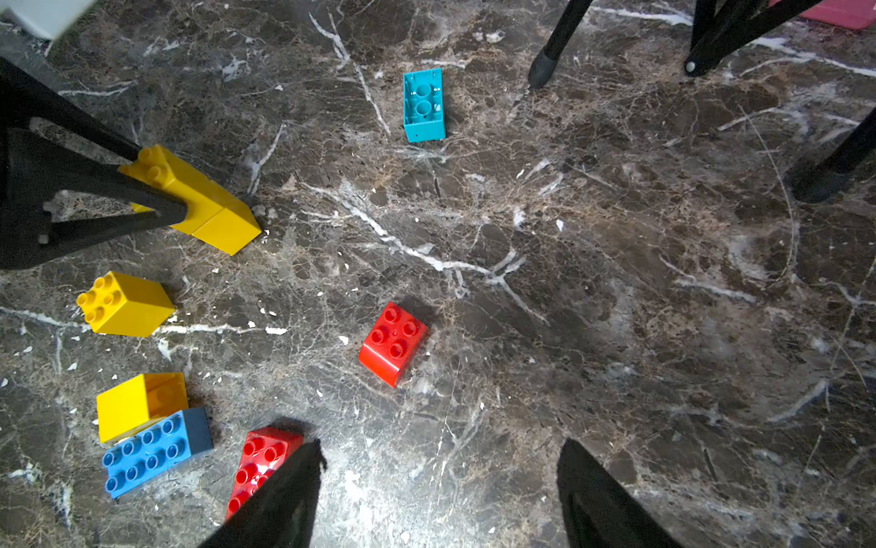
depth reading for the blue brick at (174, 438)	21.7 centimeters
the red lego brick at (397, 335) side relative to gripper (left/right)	left
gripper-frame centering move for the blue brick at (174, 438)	18.5 centimeters to the left; 10.2 centimeters down
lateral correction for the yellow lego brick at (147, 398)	left
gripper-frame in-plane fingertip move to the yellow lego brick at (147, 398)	20.2 centimeters to the left; 7.6 centimeters down
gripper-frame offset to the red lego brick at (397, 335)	2.7 centimeters to the left; 3.8 centimeters down; 11.1 centimeters forward
